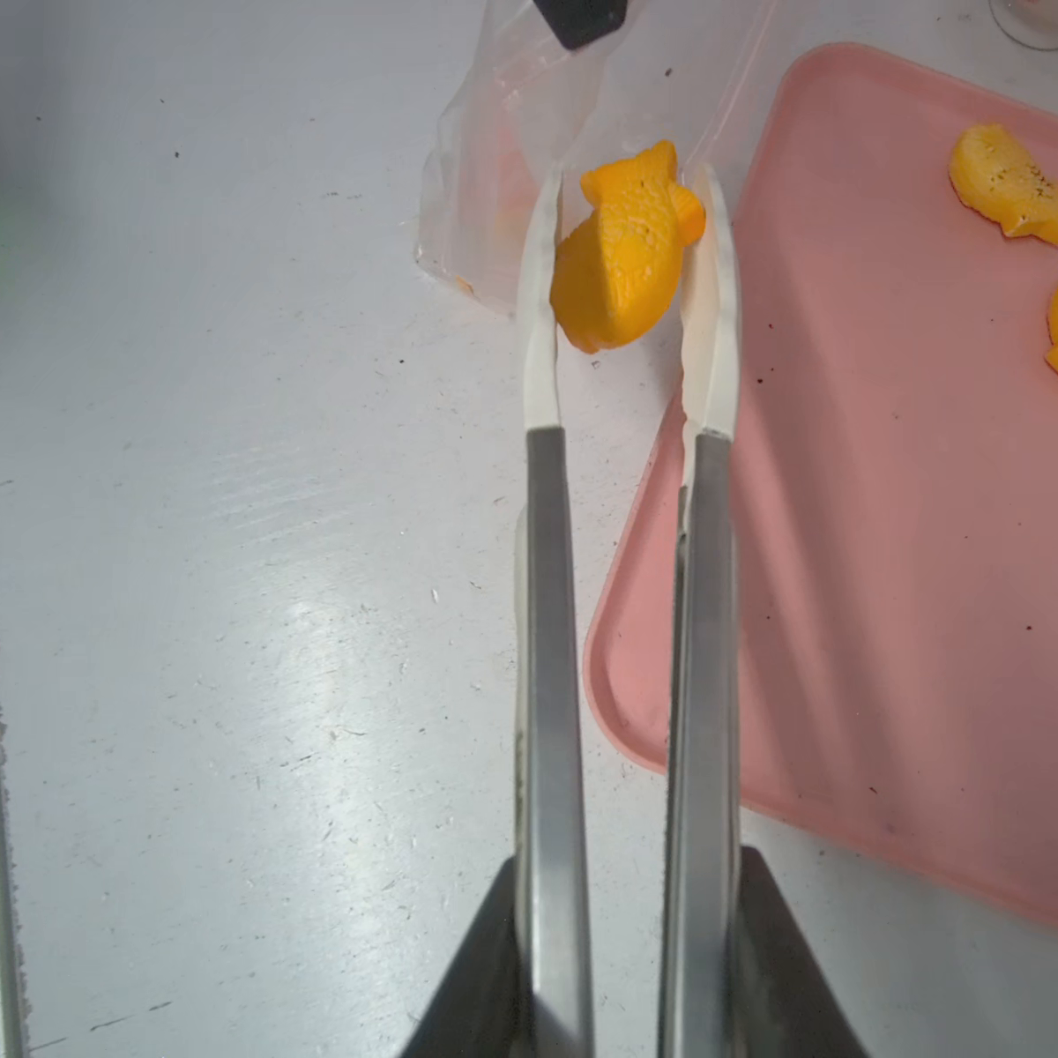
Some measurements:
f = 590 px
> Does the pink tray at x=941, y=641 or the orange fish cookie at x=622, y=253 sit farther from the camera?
The farther one is the pink tray.
